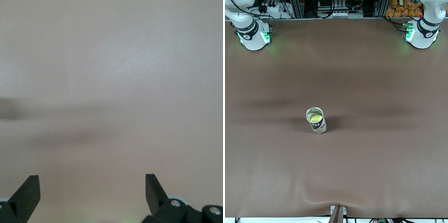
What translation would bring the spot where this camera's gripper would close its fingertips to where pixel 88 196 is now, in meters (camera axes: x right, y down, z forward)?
(-0.070, 0.259, 0.507)

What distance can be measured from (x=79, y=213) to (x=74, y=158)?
8.99 inches

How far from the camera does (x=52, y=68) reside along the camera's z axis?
58.9cm

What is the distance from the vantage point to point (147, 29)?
0.571 m

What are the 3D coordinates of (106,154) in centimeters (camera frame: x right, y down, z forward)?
(-1.8, 15.4, 64.2)

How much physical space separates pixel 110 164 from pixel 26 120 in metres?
0.336

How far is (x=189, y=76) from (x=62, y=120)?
0.450 meters

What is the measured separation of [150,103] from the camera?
2.008ft

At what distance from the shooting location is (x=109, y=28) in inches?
22.42

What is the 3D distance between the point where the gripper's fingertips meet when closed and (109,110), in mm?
456

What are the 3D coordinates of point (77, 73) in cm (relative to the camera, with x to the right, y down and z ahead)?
(-11.2, -12.7, 59.2)

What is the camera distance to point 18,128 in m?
0.621

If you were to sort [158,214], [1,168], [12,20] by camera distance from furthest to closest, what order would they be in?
[1,168] → [12,20] → [158,214]

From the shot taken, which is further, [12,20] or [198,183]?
[198,183]

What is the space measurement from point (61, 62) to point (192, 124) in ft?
1.603

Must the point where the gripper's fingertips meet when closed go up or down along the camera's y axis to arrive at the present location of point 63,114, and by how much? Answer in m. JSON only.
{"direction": "up", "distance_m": 0.050}

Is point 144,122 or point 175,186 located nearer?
point 144,122

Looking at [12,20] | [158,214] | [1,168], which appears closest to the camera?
[158,214]

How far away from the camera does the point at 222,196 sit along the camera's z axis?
0.674m

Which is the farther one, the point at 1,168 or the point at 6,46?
the point at 1,168

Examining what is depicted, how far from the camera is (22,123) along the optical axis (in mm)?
618

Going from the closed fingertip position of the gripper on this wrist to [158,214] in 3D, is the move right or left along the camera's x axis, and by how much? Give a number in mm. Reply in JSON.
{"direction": "right", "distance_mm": 40}

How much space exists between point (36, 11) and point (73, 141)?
441 mm

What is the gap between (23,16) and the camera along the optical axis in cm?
56.0

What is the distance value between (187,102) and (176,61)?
0.144 meters

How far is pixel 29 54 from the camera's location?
0.580 metres

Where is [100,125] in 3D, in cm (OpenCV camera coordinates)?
(-3.8, 4.9, 62.3)
